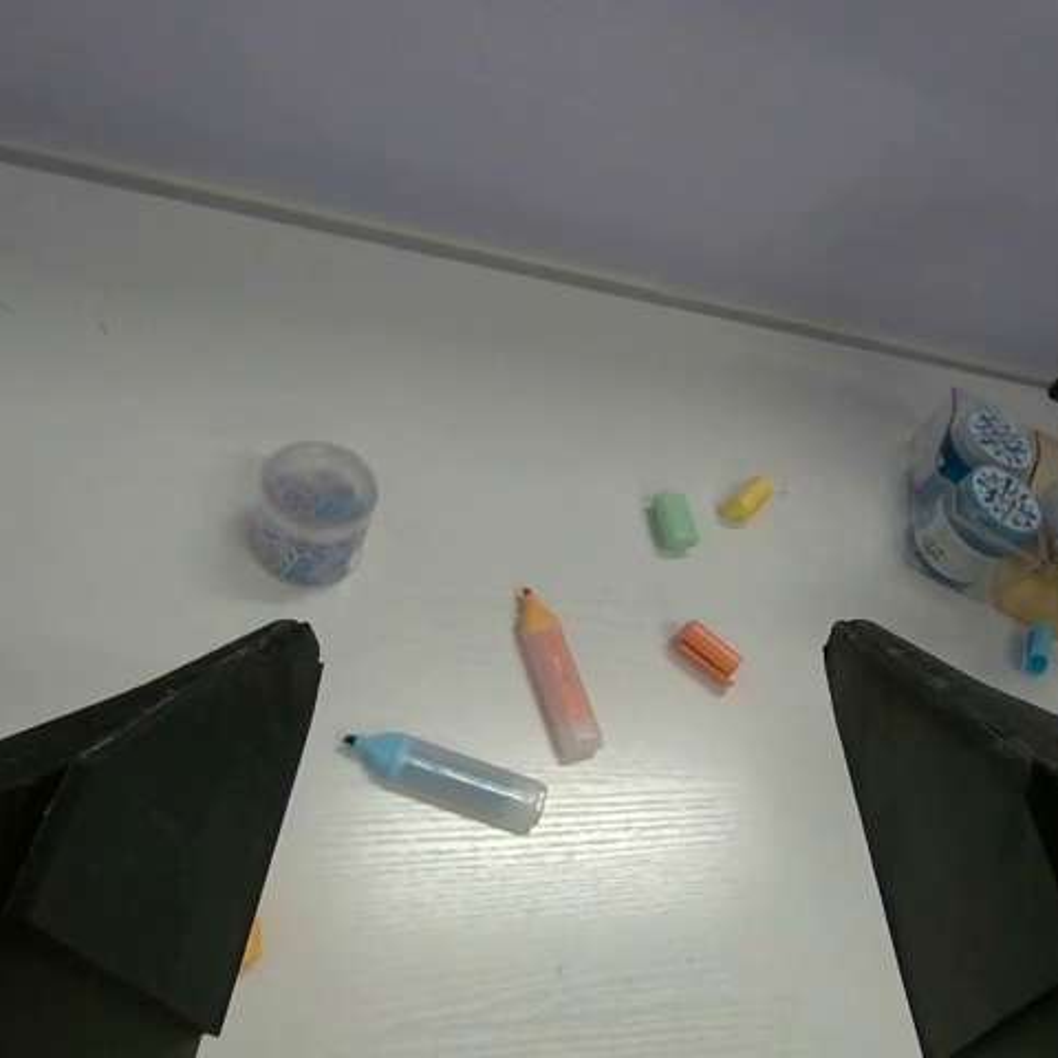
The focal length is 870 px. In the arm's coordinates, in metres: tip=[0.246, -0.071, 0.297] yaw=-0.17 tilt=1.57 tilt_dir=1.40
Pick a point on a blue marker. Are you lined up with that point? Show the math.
Blue marker: pixel (417, 770)
Going straight down, the gripper lands at: (352, 980)
Offset right in the picture: about 0.014 m
Offset up in the picture: about 0.091 m
Picture right, in the arm's axes = (cos(yaw), sin(yaw)) = (cos(-0.17), sin(-0.17)) = (0.986, -0.169)
Picture up, in the arm's axes = (-sin(yaw), cos(yaw)) = (0.169, 0.986)
Move = offset right * picture right + offset up * picture up = 0.014 * (0.986, -0.169) + 0.091 * (0.169, 0.986) = (0.029, 0.087) m
Target = tip + move = (0.246, -0.071) + (0.029, 0.087) = (0.275, 0.016) m
Distance to move = sqrt(0.029^2 + 0.087^2) = 0.092 m
Lined up (within 0.02 m)? 0.092 >= 0.02, so no
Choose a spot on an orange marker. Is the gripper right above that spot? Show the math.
Orange marker: pixel (565, 704)
Going straight down, the gripper lands at: (352, 980)
Offset right in the picture: about 0.086 m
Offset up in the picture: about 0.139 m
Picture right, in the arm's axes = (cos(yaw), sin(yaw)) = (cos(-0.17), sin(-0.17)) = (0.986, -0.169)
Picture up, in the arm's axes = (-sin(yaw), cos(yaw)) = (0.169, 0.986)
Move = offset right * picture right + offset up * picture up = 0.086 * (0.986, -0.169) + 0.139 * (0.169, 0.986) = (0.108, 0.123) m
Target = tip + move = (0.246, -0.071) + (0.108, 0.123) = (0.354, 0.052) m
Distance to move = sqrt(0.108^2 + 0.123^2) = 0.164 m
Lined up (within 0.02 m)? 0.164 >= 0.02, so no
